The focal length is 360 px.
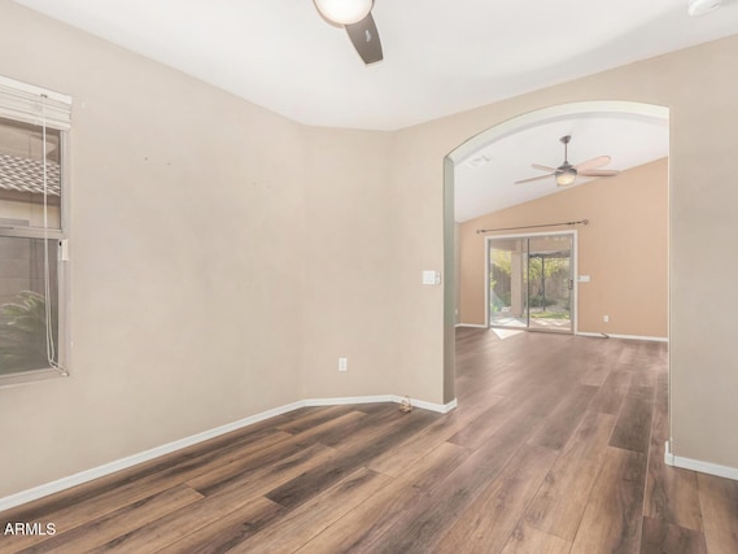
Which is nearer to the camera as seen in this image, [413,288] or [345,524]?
[345,524]

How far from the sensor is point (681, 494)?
1.97 meters

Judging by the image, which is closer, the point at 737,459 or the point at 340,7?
the point at 340,7

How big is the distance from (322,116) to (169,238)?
5.58 feet

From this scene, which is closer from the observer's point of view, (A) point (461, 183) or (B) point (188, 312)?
(B) point (188, 312)

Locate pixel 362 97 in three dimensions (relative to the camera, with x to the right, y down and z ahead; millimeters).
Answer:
(-49, -1460, 2928)

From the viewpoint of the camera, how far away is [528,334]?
25.3ft

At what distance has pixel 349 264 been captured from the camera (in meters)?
3.52

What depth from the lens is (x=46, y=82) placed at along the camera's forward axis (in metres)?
2.07

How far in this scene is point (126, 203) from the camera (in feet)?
7.73

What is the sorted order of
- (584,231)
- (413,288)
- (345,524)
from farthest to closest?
1. (584,231)
2. (413,288)
3. (345,524)

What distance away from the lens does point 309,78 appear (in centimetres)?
266

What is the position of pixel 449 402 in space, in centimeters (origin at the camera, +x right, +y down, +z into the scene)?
(75, 117, 333)

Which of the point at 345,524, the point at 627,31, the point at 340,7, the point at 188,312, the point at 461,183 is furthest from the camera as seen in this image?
the point at 461,183

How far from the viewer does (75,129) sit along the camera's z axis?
7.07ft

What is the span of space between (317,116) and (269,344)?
210 cm

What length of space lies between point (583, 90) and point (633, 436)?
2.64m

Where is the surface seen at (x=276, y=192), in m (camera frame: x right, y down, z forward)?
(-0.83, -0.76, 3.26)

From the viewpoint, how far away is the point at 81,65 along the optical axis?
7.15 ft

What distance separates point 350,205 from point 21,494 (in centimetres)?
294

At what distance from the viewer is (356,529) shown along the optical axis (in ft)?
5.68

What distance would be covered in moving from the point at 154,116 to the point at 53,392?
1.82 metres

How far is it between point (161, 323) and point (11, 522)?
1178 mm
